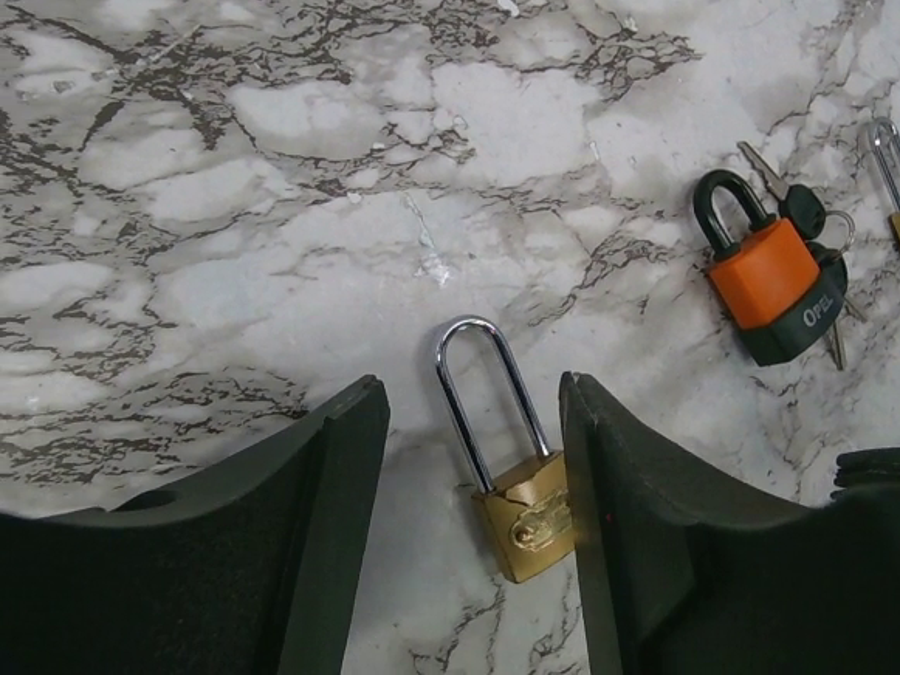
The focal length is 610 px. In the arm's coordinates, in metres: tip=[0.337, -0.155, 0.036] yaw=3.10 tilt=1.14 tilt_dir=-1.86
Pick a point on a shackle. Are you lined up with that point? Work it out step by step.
Shackle: pixel (467, 322)
Going straight down, the gripper lands at: (434, 393)
Offset right in the picture ≈ 0.009 m
Offset up in the picture ≈ 0.020 m
Picture right, in the arm's axes = (cos(yaw), sin(yaw)) = (cos(3.10), sin(3.10)) = (-0.999, 0.042)
Picture up, in the arm's axes = (-sin(yaw), cos(yaw)) = (-0.042, -0.999)
Move = offset right × picture right + offset up × picture up = 0.009 × (-0.999, 0.042) + 0.020 × (-0.042, -0.999) = (-0.010, -0.020) m
Target = tip + move = (0.337, -0.155) + (-0.010, -0.020) = (0.327, -0.175) m
Distance to move = √((-0.010)² + (-0.020)²) = 0.022 m
Lined up (within 0.02 m)? 0.022 ≥ 0.02, so no
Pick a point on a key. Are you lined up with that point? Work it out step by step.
Key: pixel (800, 206)
Going straight down, the gripper lands at: (434, 393)
Offset right in the picture ≈ 0.164 m
Offset up in the picture ≈ 0.084 m
Picture right, in the arm's axes = (cos(yaw), sin(yaw)) = (cos(3.10), sin(3.10)) = (-0.999, 0.042)
Picture up, in the arm's axes = (-sin(yaw), cos(yaw)) = (-0.042, -0.999)
Move = offset right × picture right + offset up × picture up = 0.164 × (-0.999, 0.042) + 0.084 × (-0.042, -0.999) = (-0.167, -0.077) m
Target = tip + move = (0.337, -0.155) + (-0.167, -0.077) = (0.170, -0.232) m
Distance to move = √((-0.167)² + (-0.077)²) = 0.184 m
Lined up (within 0.02 m)? 0.184 ≥ 0.02, so no
